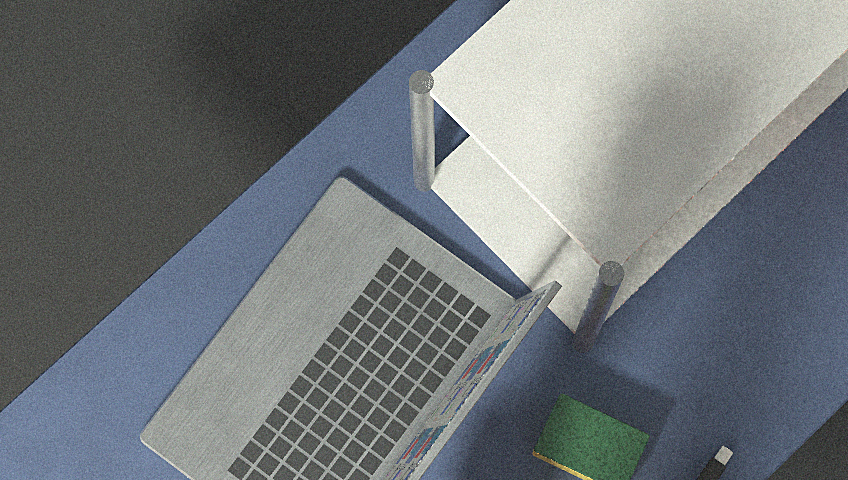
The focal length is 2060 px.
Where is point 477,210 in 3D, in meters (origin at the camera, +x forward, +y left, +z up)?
(1.962, -0.051, 0.028)

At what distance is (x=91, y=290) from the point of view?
2608mm

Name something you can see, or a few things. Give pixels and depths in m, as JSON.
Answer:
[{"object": "laptop", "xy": [344, 355], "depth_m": 1.934}, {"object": "sponge", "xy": [589, 442], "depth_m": 1.887}]

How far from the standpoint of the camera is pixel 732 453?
6.280 ft

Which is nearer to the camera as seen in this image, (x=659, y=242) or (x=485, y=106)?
(x=485, y=106)

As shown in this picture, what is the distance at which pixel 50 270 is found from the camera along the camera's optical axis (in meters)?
2.61

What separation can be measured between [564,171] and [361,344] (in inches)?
14.73

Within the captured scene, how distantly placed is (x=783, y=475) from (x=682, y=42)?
1025mm

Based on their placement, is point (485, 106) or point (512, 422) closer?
point (485, 106)

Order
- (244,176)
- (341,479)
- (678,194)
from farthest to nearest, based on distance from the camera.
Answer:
(244,176), (341,479), (678,194)

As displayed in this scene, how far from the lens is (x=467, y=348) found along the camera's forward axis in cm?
193.5

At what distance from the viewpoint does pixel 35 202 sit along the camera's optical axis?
263.3cm

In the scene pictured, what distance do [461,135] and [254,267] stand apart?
236 millimetres

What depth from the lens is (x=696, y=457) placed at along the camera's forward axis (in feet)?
6.31

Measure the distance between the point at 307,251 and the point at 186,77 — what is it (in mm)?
770

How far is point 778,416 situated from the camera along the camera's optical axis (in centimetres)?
193.1

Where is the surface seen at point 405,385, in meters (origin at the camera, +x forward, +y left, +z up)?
(1.927, 0.017, -0.136)

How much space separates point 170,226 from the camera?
8.612 feet
